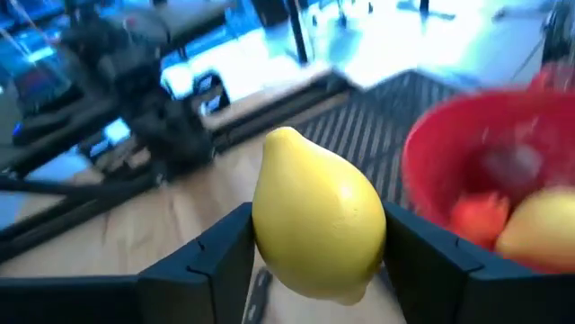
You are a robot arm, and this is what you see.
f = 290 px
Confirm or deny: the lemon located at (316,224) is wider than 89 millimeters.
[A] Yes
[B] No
[B]
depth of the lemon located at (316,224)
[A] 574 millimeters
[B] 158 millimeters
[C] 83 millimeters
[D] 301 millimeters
[C]
